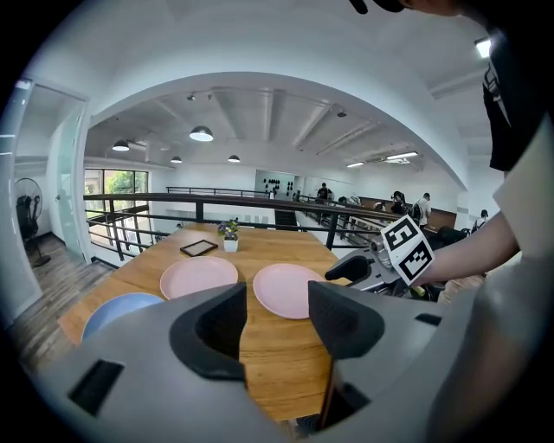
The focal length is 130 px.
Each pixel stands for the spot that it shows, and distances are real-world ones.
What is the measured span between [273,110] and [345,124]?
90.84 inches

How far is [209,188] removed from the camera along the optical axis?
5.891 meters

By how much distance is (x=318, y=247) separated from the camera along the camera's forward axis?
2.574 feet

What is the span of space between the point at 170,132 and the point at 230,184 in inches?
136.16

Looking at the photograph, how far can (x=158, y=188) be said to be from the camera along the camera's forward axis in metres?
4.879

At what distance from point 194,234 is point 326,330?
2.811ft

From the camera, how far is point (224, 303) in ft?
0.210

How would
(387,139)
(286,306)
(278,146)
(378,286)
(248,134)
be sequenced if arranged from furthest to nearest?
(278,146) → (248,134) → (387,139) → (286,306) → (378,286)

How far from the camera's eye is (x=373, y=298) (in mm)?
52

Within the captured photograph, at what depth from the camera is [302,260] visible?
0.617 metres

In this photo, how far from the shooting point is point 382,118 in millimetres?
2258

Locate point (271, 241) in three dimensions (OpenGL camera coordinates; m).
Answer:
(-0.041, -0.127, -0.796)

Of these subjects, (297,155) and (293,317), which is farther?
(297,155)

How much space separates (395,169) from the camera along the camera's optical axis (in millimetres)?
4011

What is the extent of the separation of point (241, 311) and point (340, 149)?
21.492 ft

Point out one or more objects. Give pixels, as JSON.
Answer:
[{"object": "blue plate", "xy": [120, 311]}]

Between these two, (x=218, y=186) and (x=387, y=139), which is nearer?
(x=387, y=139)

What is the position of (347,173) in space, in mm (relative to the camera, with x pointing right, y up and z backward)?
(3687, 2542, -6226)
